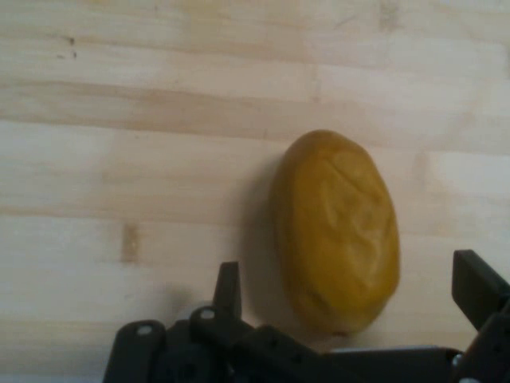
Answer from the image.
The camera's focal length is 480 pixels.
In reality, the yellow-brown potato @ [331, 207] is 5 cm wide.
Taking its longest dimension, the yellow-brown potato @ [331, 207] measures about 9 cm.
